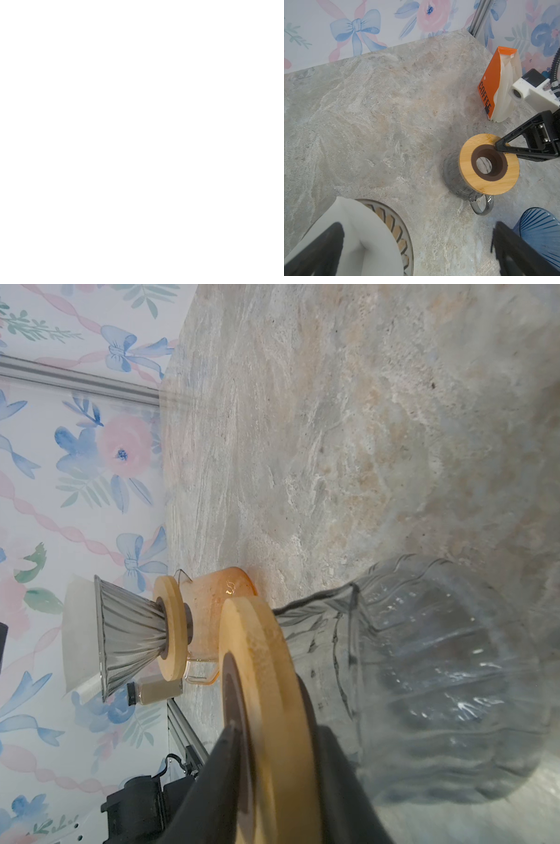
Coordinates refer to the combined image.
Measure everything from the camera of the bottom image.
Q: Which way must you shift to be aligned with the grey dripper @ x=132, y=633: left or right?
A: left
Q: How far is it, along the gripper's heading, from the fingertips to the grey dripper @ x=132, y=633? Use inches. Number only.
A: 6.3
